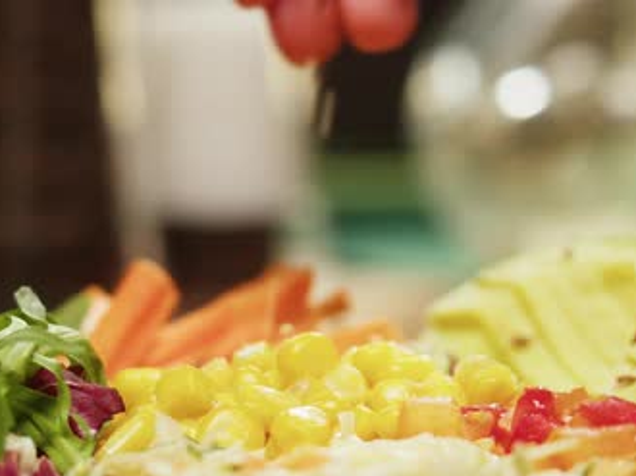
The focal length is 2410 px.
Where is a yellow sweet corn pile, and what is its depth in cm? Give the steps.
Position in the image: (303, 396)
Edge pixels: (106, 430), (515, 384)
Span in pixels = √((515 - 106)² + (430 - 384)²) = 412 px
Physical span ≈ 8.4 cm
Depth = focal length × physical span / span in pixels = 2410 × 8.4 / 412 = 49.1 cm
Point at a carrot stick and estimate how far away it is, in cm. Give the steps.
Position in the image: (232, 318)
Edge pixels: (141, 363), (311, 280)
Span in pixels = √((311 - 141)² + (363 - 280)²) = 189 px
Physical span ≈ 4.4 cm
Depth = focal length × physical span / span in pixels = 2410 × 4.4 / 189 = 56.1 cm
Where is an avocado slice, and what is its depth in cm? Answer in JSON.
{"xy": [613, 318], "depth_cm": 56.2}
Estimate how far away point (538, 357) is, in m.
0.56
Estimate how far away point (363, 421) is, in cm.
47.7
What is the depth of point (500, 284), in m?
0.58
